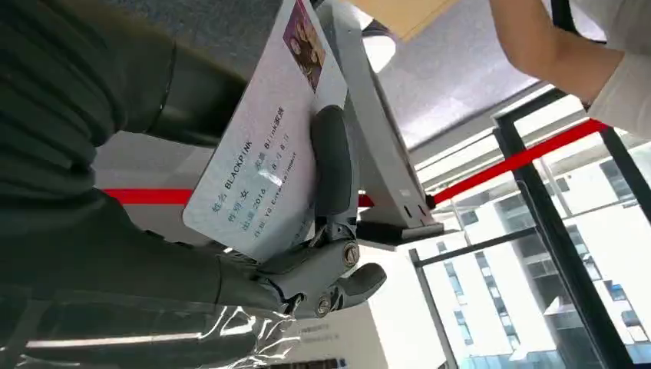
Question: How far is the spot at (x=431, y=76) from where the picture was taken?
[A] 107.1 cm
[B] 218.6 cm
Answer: B

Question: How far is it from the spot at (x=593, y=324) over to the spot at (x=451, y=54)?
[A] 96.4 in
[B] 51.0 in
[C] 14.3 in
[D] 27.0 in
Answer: A

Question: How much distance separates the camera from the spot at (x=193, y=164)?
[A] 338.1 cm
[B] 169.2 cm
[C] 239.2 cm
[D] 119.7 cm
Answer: C

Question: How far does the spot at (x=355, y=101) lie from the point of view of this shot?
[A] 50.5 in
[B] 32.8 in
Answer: A

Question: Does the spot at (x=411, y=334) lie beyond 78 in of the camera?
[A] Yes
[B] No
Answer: A

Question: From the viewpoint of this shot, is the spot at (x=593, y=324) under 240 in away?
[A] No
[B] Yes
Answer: B

